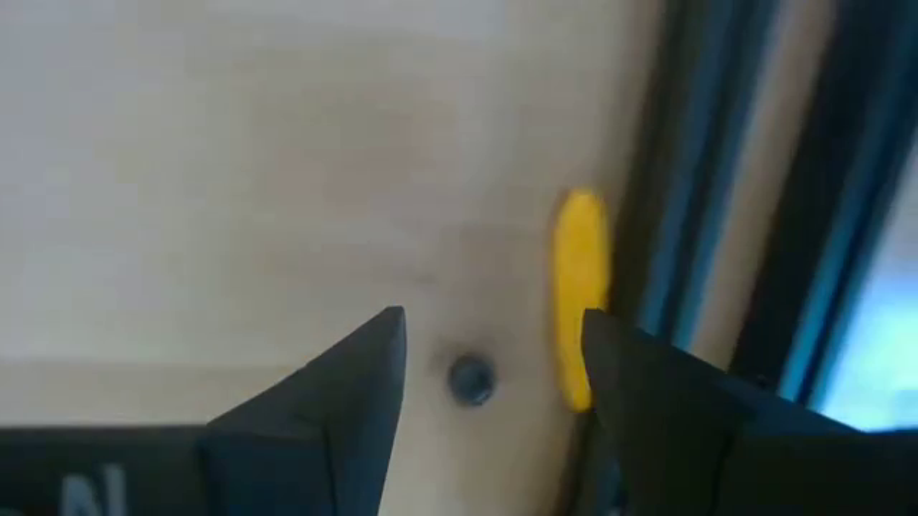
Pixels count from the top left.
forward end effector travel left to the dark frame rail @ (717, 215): 4.7 cm
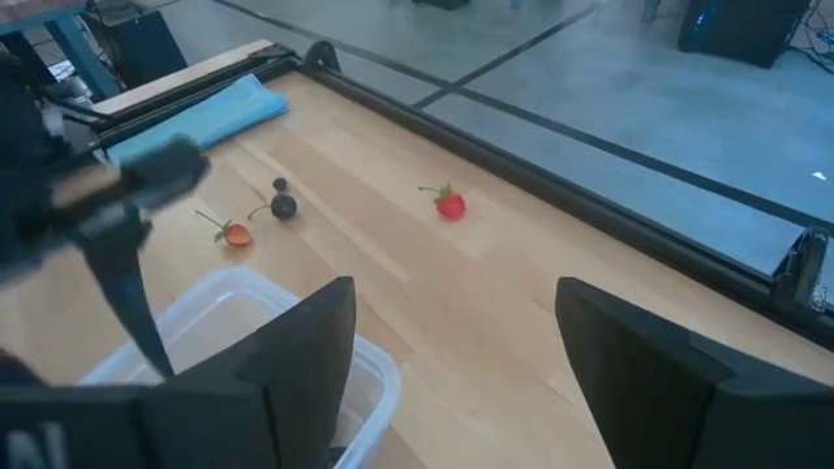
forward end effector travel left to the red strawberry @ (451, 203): 31.2 cm
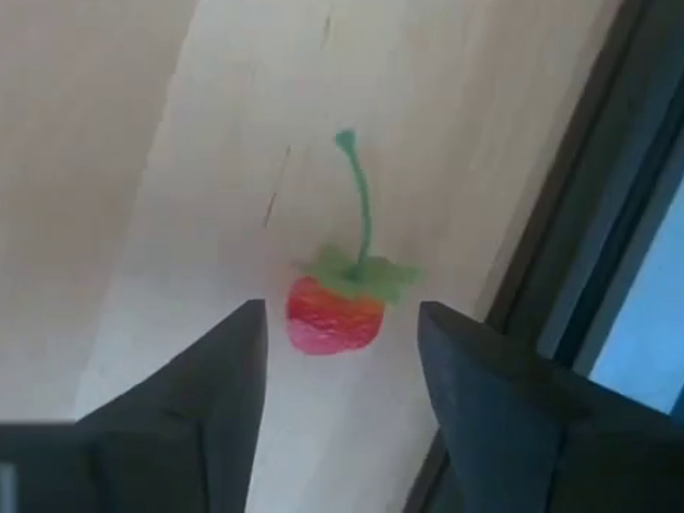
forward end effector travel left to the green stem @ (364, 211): 2.7 cm
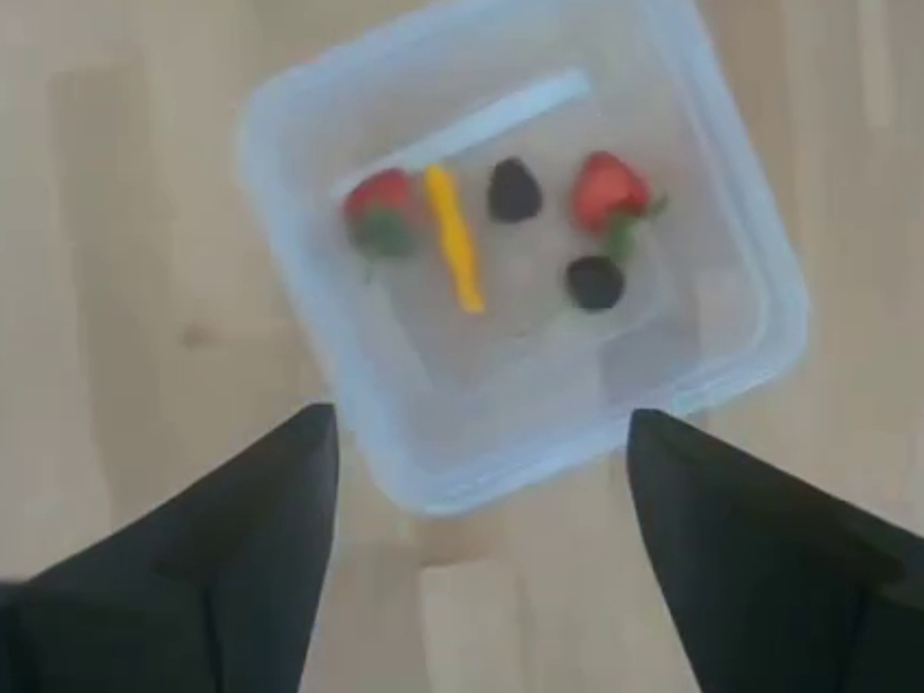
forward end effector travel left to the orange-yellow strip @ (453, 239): 22.4 cm
